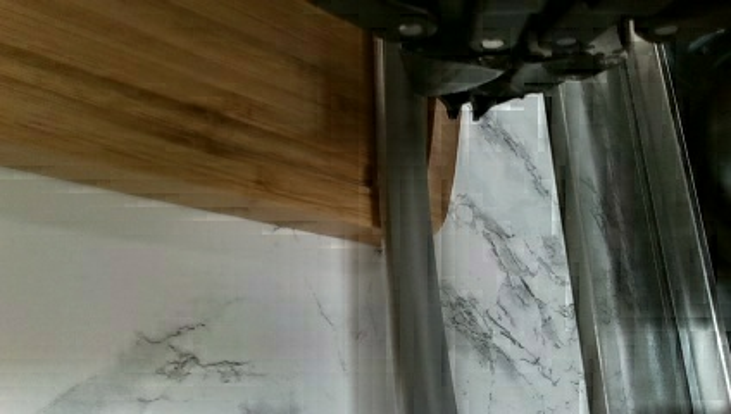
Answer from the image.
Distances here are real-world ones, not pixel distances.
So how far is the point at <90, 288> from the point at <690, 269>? Close to 277 millimeters.
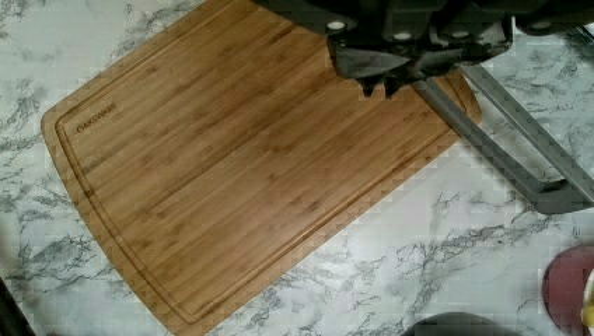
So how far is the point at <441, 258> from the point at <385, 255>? Close to 60 millimeters.
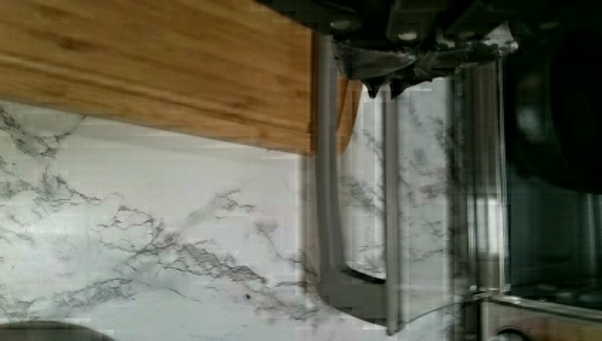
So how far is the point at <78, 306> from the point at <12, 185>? Close to 80 millimeters.
